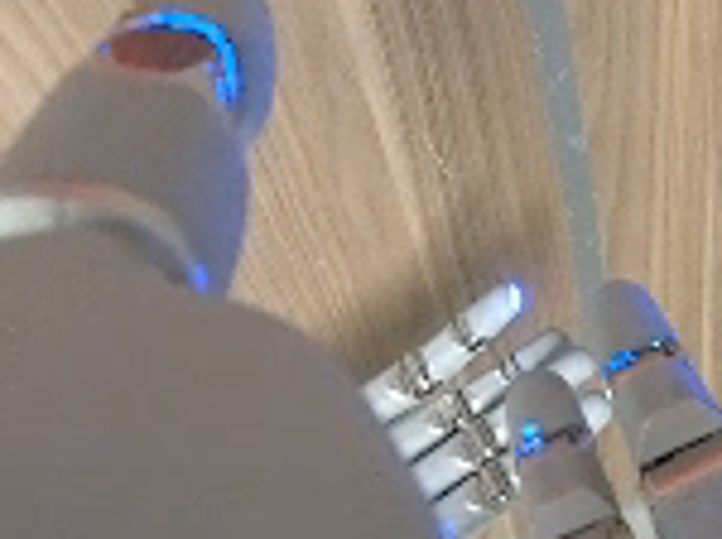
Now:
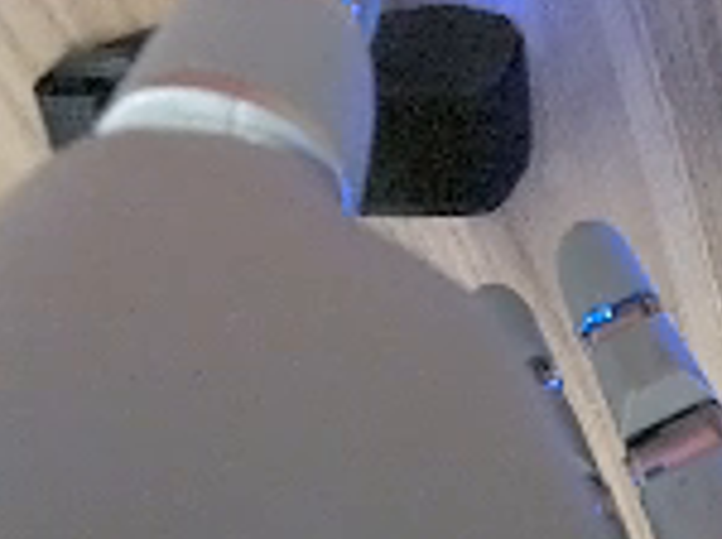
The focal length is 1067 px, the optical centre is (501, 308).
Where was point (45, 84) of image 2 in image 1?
out of view
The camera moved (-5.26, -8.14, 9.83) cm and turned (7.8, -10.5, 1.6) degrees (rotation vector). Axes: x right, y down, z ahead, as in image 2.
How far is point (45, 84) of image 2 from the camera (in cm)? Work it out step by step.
Same point in image 1: out of view, so can't triangulate
Depth by eye ≈ 19.7 cm
